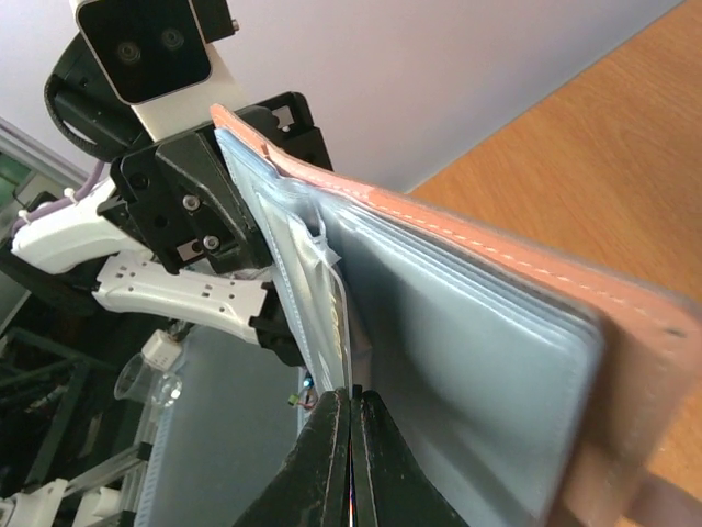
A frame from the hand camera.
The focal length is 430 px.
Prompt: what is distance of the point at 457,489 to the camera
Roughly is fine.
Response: approximately 10 cm

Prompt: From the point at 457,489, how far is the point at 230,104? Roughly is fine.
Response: approximately 19 cm

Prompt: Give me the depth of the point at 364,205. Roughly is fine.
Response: approximately 8 cm

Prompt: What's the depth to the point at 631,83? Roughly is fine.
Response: approximately 51 cm

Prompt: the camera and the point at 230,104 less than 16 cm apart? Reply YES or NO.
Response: NO

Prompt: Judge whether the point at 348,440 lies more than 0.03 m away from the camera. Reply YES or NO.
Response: YES

